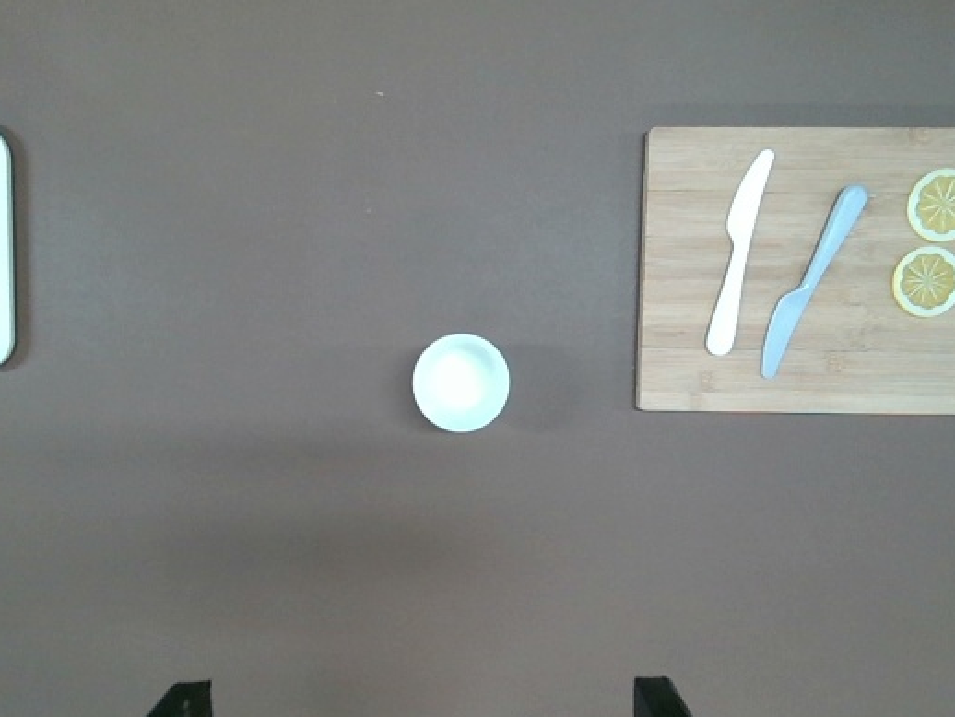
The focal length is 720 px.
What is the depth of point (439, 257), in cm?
62.9
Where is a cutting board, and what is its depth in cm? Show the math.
Position in the image: (861, 354)
Opposite edges: (841, 411), (845, 129)
Size in the image = sqrt((845 - 841)^2 + (411 - 129)^2) = 282 px
Actual size ≈ 23.9 cm
Depth = focal length * actual size / size in the image = 720 * 23.9 / 282 = 61.0 cm
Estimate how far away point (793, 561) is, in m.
0.655
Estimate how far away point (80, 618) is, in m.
0.685
